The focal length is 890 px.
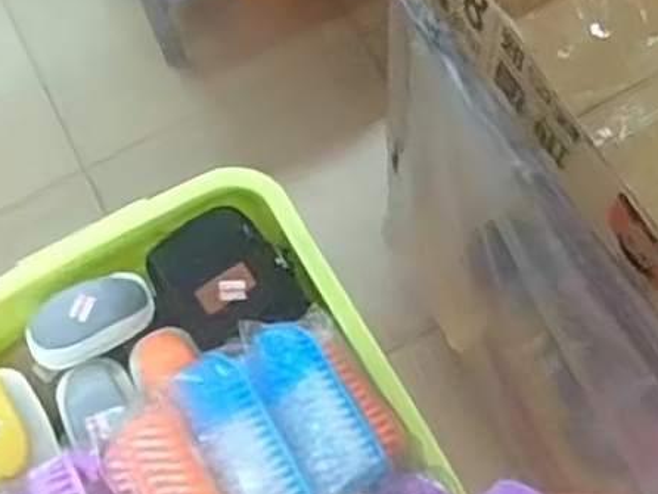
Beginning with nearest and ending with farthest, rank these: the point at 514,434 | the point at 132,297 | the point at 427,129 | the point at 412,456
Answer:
the point at 412,456, the point at 132,297, the point at 427,129, the point at 514,434

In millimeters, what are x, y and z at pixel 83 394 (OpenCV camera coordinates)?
(-215, 128, 804)

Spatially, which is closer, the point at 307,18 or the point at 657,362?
the point at 657,362

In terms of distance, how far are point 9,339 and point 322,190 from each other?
107.2 centimetres

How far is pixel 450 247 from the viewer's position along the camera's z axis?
114.8 cm

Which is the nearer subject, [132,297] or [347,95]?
[132,297]

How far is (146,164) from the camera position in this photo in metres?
1.78

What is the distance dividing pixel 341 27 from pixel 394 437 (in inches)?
47.27

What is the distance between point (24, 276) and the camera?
868mm

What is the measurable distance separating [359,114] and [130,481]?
1229 millimetres

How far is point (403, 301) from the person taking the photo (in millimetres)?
1668

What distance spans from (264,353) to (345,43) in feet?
3.93

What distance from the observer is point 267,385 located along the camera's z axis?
684mm

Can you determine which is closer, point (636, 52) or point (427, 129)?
point (636, 52)

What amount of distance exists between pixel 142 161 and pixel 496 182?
1.03m

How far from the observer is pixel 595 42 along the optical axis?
2.928 feet

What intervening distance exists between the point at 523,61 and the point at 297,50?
3.494 feet

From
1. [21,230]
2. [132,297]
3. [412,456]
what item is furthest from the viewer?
[21,230]

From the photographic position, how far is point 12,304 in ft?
2.82

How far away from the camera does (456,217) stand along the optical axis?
1076 millimetres

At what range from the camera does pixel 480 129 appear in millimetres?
875

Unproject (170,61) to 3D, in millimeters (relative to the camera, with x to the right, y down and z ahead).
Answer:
(-315, -370, 1769)

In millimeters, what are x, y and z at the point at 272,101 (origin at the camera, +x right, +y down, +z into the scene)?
(-116, -300, 1820)
